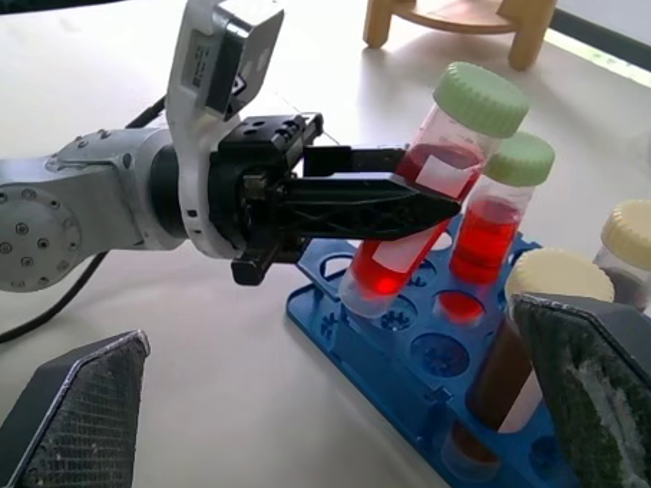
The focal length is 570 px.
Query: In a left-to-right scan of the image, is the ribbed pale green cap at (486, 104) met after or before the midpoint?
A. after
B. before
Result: A.
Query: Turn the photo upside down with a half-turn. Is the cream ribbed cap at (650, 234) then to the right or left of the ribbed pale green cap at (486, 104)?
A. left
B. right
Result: A.
